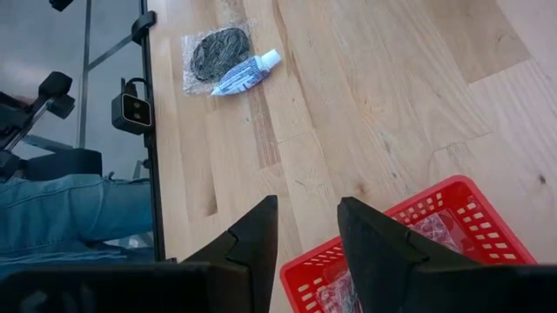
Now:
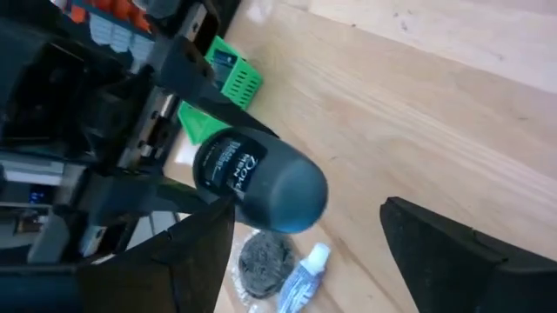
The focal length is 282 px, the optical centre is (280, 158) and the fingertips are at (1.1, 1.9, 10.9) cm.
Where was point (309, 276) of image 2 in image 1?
[255, 69]
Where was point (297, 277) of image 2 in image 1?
[245, 66]
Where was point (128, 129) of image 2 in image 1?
out of view
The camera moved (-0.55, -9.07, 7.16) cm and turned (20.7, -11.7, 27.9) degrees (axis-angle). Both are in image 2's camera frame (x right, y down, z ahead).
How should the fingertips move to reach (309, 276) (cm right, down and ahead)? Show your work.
Same point in image 1: (255, 69)
Lens distortion: small
With the camera's turn undone = (255, 69) rotated by (-20.7, 11.7, -27.9) degrees = (298, 178)
Disparity in y = 178 − 276 = -98 px
Pixels from centre = 178 − 158 = 20 px
Depth = (focal length × move down − pixels from centre × move ahead) ÷ disparity = (282 × (-9.07) − 20 × 7.16) ÷ (-98) = (-2557.74 − 143.2) ÷ (-98) = -2700.94 ÷ (-98) = 27.6 cm
Right of the camera ≈ 2.9 cm
Down from the camera ≈ 11.7 cm
From the fingertips = (right, down, depth) − fingertips = (2.9, 11.7, 27.6) − (1.1, 1.9, 10.9) = (1.8, 9.8, 16.7) cm
Would closing now pinch that exact spot? no
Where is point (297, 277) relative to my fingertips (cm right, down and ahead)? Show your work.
Same point in image 1: (245, 66)
Lens distortion: small
With the camera's turn undone = (245, 66) rotated by (-20.7, 11.7, -27.9) degrees = (288, 180)
Disparity in y = 180 − 277 = -97 px
Pixels from centre = 180 − 158 = 22 px
Depth = (focal length × move down − pixels from centre × move ahead) ÷ disparity = (282 × (-9.07) − 22 × 7.16) ÷ (-97) = (-2557.74 − 157.52) ÷ (-97) = -2715.26 ÷ (-97) = 28.0 cm
Right of the camera = (x − centre x) × depth ÷ focal length = (297 − 280) × 28.0 ÷ 282 = 1.7 cm
Down from the camera = (y − centre y) × depth ÷ focal length = (277 − 158) × 28.0 ÷ 282 = 11.8 cm
From the fingertips = (right, down, depth) − fingertips = (1.7, 11.8, 28.0) − (1.1, 1.9, 10.9) = (0.6, 9.9, 17.1) cm
Would closing now pinch that exact spot? no
